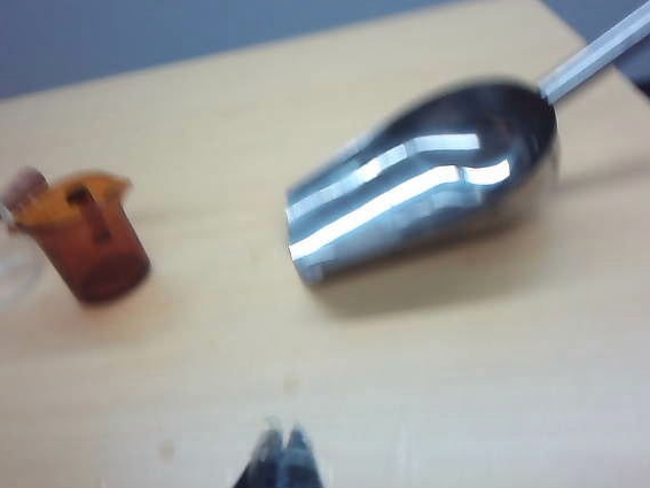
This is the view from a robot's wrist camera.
1. Where along the depth axis is the spot at column 402, row 349, counting from the camera (inches)? Number only.
10
2. From the metal scoop located at column 422, row 193, how far is the spot at column 618, row 442 (inches)? Number only.
6
3. From this vantage point, how far off is the spot at column 618, row 442 (inches)? Number only.
8
4. What's the distance to the spot at column 172, row 332 from the camera position (inches)? Number only.
12
5. How far are the spot at column 452, row 442 and the spot at column 172, row 332 from each other (inches)? Number only.
7
